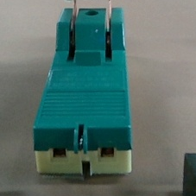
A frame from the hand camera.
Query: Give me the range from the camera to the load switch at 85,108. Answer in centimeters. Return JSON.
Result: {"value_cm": 15.4}
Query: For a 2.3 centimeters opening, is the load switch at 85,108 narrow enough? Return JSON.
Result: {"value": false}
